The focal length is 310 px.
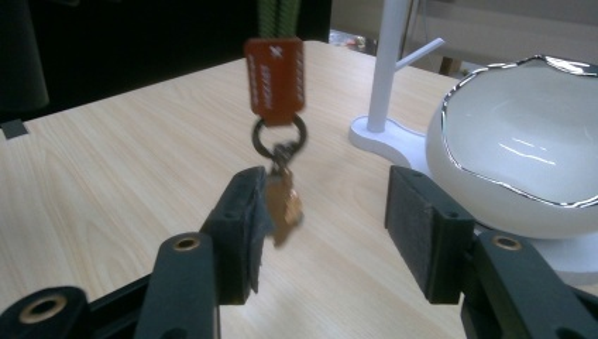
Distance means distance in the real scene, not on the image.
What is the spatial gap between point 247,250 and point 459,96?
0.23m

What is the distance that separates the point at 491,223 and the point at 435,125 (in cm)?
7.8

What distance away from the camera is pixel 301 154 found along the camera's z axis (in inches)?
12.95

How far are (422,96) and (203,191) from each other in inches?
13.21

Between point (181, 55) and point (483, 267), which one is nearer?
point (483, 267)

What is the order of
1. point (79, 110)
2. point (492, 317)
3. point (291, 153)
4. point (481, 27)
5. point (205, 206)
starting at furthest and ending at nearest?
point (481, 27), point (79, 110), point (205, 206), point (291, 153), point (492, 317)

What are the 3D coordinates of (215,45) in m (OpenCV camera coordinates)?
(-0.190, -0.280, 0.696)

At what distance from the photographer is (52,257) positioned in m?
0.23

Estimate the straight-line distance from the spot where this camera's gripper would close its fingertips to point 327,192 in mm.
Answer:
172

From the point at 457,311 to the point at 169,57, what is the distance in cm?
63.7

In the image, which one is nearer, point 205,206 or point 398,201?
point 398,201

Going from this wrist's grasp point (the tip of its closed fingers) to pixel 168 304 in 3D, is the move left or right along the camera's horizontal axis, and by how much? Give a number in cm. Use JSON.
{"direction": "left", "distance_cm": 3.0}

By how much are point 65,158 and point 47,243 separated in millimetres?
120

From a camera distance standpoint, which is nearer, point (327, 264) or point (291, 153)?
point (291, 153)

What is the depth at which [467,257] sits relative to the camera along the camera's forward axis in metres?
0.07

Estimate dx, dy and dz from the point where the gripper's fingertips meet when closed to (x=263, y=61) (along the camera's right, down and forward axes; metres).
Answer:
(-0.023, -0.050, 0.012)

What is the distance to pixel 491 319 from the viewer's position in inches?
2.50

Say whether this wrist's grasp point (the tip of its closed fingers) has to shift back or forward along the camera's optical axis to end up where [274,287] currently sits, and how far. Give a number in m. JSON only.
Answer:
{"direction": "forward", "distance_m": 0.095}

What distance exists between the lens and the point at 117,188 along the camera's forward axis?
285 mm

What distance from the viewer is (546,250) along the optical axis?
214mm

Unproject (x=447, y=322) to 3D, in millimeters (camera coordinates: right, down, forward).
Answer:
(92, 95, 188)

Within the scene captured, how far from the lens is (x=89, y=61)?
49.7 cm

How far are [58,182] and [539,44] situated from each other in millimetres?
1693

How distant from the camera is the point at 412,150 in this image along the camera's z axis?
30.9cm

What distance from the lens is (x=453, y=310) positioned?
19.5cm

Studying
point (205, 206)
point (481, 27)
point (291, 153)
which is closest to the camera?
point (291, 153)

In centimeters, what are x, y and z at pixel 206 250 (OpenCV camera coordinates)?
(-1.9, 1.7, 6.3)
